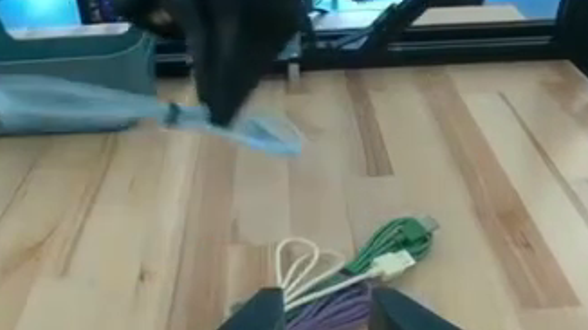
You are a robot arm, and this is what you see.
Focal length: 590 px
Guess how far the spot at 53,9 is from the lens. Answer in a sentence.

It's roughly 337.9 cm from the lens.

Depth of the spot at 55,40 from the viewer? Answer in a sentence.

It's roughly 68.2 cm from the lens.

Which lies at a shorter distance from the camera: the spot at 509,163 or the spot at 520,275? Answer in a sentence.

It's the spot at 520,275.

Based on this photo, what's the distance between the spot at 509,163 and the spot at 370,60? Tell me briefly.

~23.0 cm

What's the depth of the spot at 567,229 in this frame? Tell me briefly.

About 42.8 cm.

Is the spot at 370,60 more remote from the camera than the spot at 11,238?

Yep

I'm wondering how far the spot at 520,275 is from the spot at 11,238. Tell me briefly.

Somewhere around 37.3 cm.

